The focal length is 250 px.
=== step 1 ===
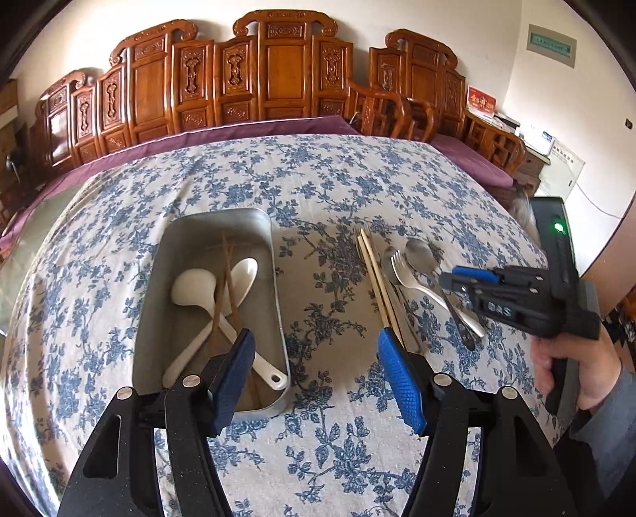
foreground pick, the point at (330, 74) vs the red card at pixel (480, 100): The point at (330, 74)
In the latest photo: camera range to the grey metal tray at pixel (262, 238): 288 mm
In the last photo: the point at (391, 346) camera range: 102 mm
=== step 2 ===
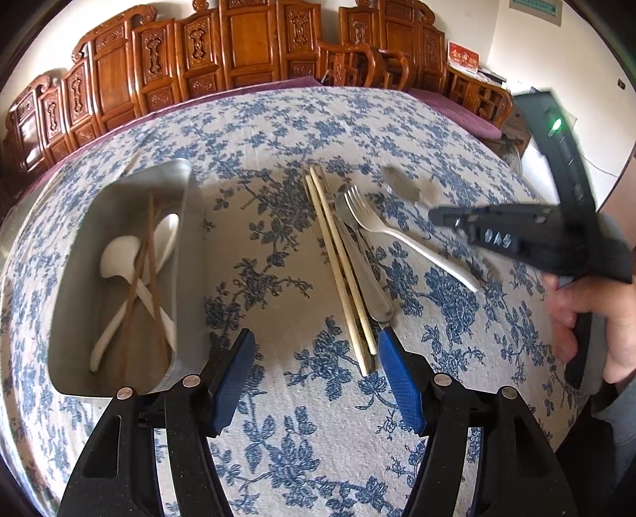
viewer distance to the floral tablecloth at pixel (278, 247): 203 mm
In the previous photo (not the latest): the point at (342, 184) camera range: 413 mm
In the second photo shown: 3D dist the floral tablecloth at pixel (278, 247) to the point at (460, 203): 225 mm
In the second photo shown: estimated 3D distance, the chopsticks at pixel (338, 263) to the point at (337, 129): 266 mm
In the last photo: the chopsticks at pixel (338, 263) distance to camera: 192 mm
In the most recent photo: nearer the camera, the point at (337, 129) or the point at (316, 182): The point at (316, 182)
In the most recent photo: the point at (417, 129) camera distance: 378 mm
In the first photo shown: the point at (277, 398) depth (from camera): 183 mm
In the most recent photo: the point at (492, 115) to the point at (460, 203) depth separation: 583 mm
